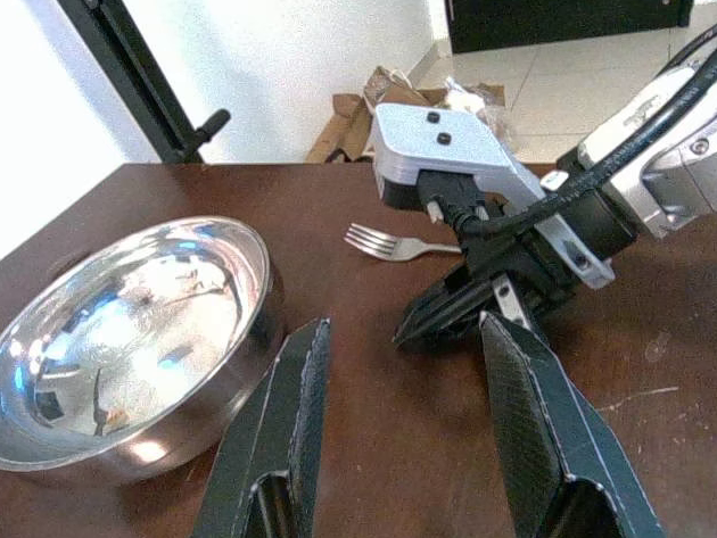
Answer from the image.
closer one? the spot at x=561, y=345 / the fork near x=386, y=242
spot at x=561, y=345
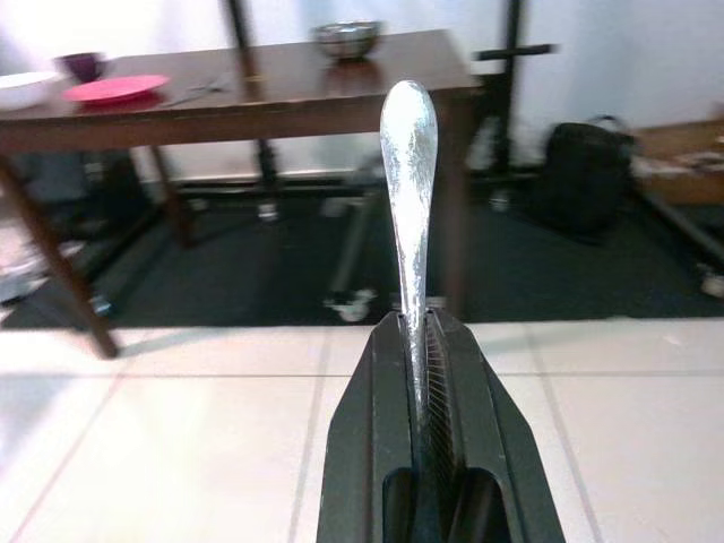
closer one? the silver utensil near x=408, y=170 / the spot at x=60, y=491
silver utensil near x=408, y=170
